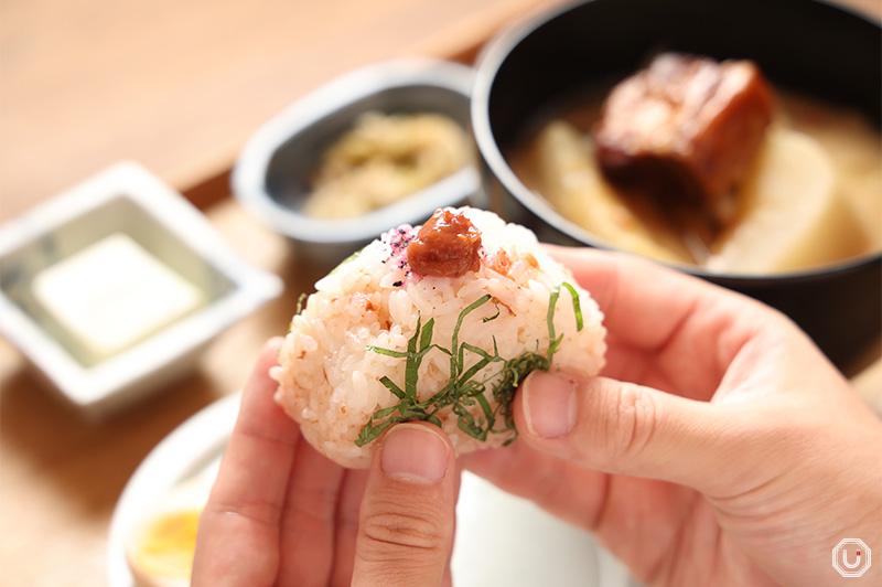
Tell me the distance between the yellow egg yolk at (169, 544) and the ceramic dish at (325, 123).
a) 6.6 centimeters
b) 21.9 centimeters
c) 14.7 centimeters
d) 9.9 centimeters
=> b) 21.9 centimeters
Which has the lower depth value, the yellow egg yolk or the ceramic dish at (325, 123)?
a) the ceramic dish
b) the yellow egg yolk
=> b) the yellow egg yolk
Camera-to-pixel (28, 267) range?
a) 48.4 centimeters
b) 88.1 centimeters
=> a) 48.4 centimeters
